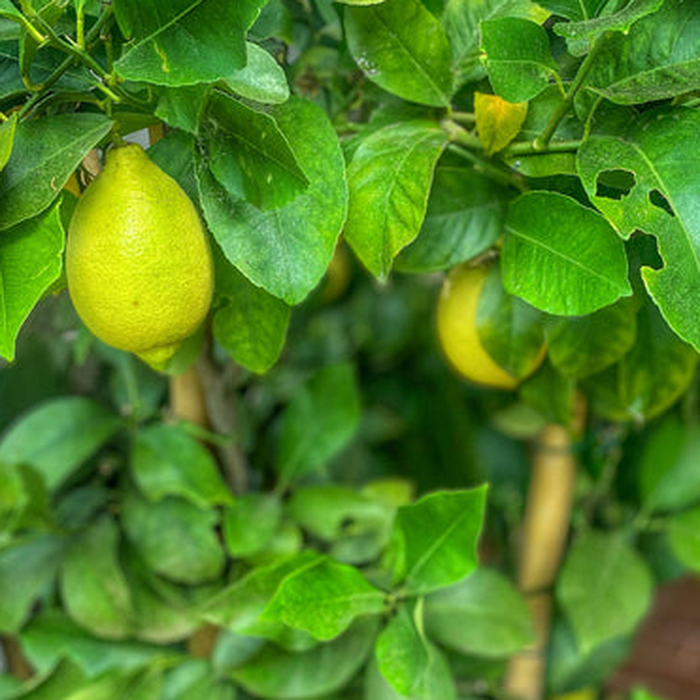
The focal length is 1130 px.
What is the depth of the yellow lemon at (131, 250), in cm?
43.5
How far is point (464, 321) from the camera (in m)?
0.58
